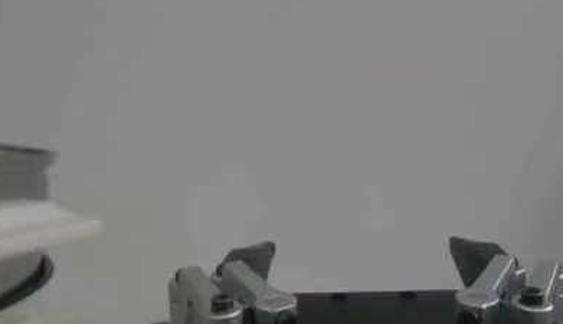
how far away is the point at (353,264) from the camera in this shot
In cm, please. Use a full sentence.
Looking through the camera, the point at (353,264) is about 55.9 cm away.
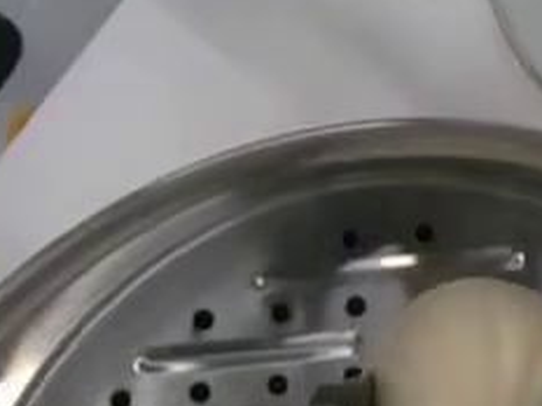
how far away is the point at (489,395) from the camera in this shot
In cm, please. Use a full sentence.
Looking through the camera, the point at (489,395) is about 21.7 cm away.
